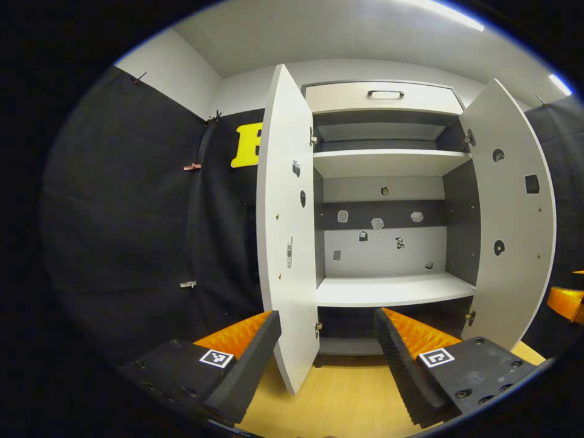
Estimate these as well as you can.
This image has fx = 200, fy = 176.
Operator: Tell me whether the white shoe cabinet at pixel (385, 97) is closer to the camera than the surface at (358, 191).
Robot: yes
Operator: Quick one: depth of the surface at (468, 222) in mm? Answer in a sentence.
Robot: From the lens, the surface at (468, 222) is about 405 mm away.
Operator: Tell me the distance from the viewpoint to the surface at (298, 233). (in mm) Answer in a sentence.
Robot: The camera's distance to the surface at (298, 233) comes out to 366 mm.
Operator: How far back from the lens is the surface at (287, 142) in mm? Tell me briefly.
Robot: The surface at (287, 142) sits 323 mm from the camera.
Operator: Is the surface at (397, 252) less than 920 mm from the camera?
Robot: yes
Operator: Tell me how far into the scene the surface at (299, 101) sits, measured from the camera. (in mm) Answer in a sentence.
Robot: Relative to the camera, the surface at (299, 101) sits at a depth of 381 mm.
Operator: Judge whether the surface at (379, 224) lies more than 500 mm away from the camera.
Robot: yes
